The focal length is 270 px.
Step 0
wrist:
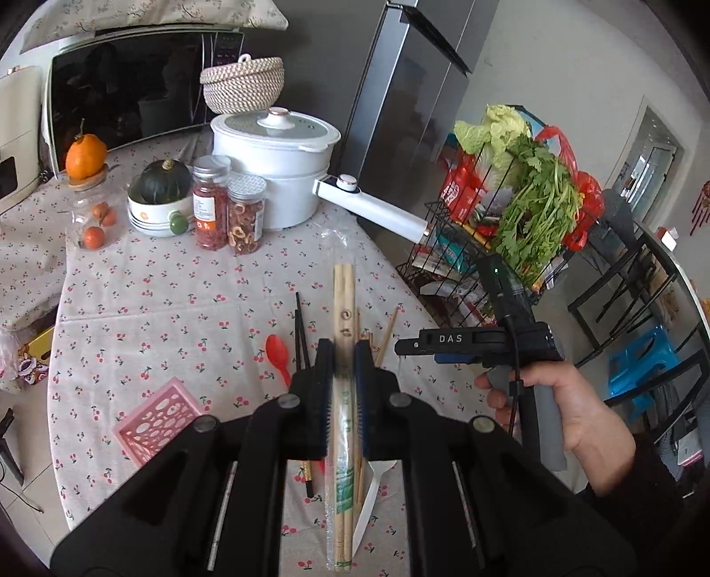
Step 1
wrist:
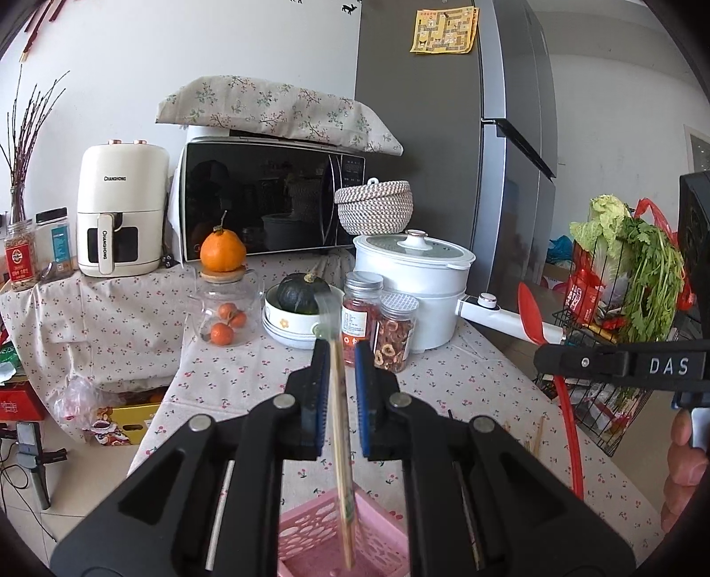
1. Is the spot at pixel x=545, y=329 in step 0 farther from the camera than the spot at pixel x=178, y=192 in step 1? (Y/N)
N
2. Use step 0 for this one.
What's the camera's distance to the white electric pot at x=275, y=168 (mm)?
About 383 mm
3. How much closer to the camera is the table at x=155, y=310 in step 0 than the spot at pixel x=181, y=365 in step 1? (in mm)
59 mm
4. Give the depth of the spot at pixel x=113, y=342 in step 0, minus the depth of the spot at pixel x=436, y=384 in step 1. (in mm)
-138 mm
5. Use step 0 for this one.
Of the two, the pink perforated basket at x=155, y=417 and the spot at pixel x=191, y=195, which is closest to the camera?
The pink perforated basket at x=155, y=417
